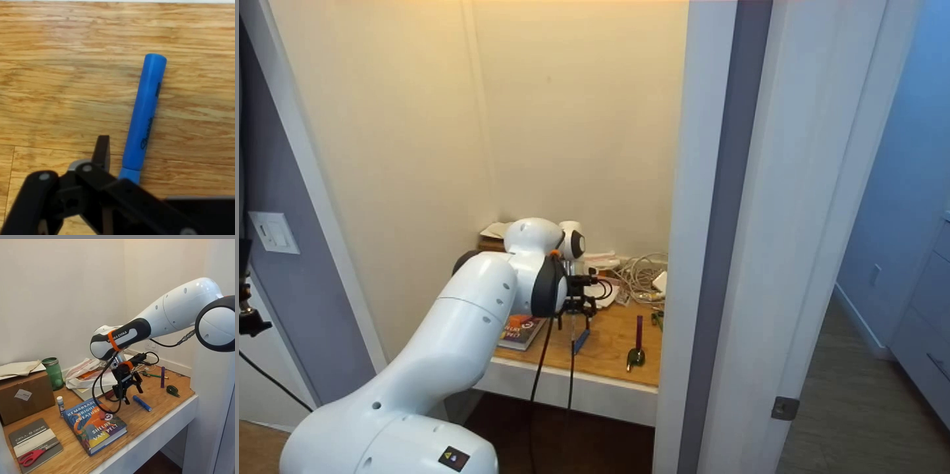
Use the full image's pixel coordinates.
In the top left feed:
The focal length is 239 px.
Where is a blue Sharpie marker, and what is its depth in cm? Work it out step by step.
Pixel: (143, 114)
Edges: (132, 115), (152, 120)
Span in pixels = sqrt((152 - 132)^2 + (120 - 115)^2) = 21 px
Physical span ≈ 1.6 cm
Distance from the camera = focal length * physical span / span in pixels = 239 * 1.6 / 21 = 18.2 cm
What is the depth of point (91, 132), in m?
0.205
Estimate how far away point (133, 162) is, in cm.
18.0
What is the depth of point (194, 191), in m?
0.187
